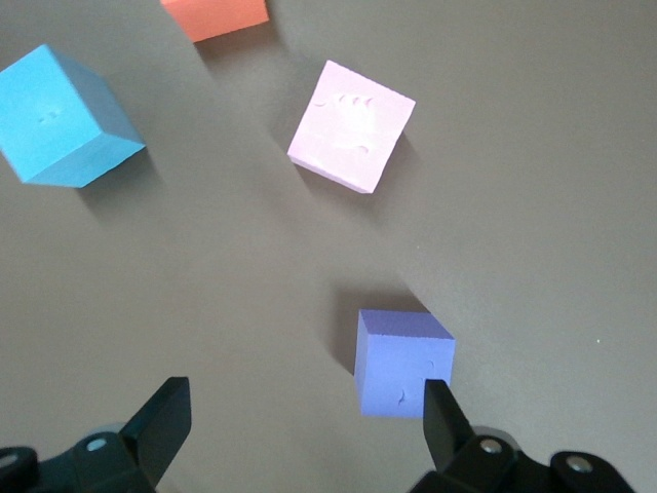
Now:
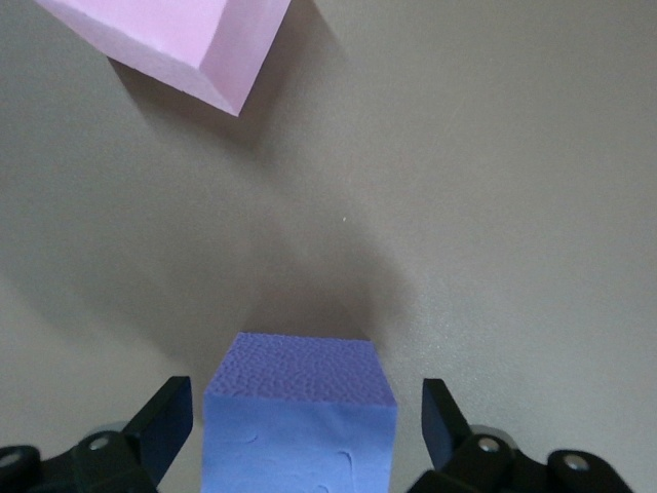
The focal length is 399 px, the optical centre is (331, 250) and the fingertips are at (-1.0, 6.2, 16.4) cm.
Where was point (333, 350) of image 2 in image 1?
[414, 317]
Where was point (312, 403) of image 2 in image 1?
[416, 338]
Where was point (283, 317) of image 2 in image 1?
[382, 301]
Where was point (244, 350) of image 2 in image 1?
[369, 317]
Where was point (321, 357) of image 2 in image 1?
[410, 320]
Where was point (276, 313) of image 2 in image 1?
[379, 298]
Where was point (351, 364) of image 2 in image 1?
[426, 323]
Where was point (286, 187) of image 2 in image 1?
[387, 230]
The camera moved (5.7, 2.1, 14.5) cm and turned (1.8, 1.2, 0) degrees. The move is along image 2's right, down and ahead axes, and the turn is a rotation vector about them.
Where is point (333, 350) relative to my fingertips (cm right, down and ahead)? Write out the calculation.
In image 1: (414, 317)
Lens distortion: small
With the camera's turn undone = (414, 317) rotated by (-1.8, -1.2, 0) degrees = (406, 330)
Disparity in x = 406 - 333 = 73 px
Pixels from centre = 406 - 331 = 75 px
Depth = (focal length · move right - pixels from centre · move ahead) / disparity = (399 · 5.7 - 75 · 14.5) / 73 = (2274.3 - 1087.5) / 73 = 1186.8 / 73 = 16.3 cm
Right of the camera = (x - centre x) · depth / focal length = (333 - 331) · 16.3 / 399 = 0.1 cm
Down from the camera = (y - centre y) · depth / focal length = (350 - 250) · 16.3 / 399 = 4.1 cm
From the fingertips = (right, down, depth) - fingertips = (0.1, 4.1, 16.3) - (-1.0, 6.2, 16.4) = (1.1, -2.1, -0.1) cm
Would closing now pinch that exact spot? no
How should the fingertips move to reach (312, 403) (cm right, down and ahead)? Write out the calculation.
In image 1: (416, 338)
Lens distortion: small
With the camera's turn undone = (416, 338) rotated by (-1.8, -1.2, 0) degrees = (408, 351)
Disparity in x = 408 - 312 = 96 px
Pixels from centre = 408 - 331 = 77 px
Depth = (focal length · move right - pixels from centre · move ahead) / disparity = (399 · 5.7 - 77 · 14.5) / 96 = (2274.3 - 1116.5) / 96 = 1157.8 / 96 = 12.1 cm
Right of the camera = (x - centre x) · depth / focal length = (312 - 331) · 12.1 / 399 = -0.6 cm
Down from the camera = (y - centre y) · depth / focal length = (403 - 250) · 12.1 / 399 = 4.6 cm
From the fingertips = (right, down, depth) - fingertips = (-0.6, 4.6, 12.1) - (-1.0, 6.2, 16.4) = (0.4, -1.6, -4.3) cm
Would closing now pinch that exact spot? no
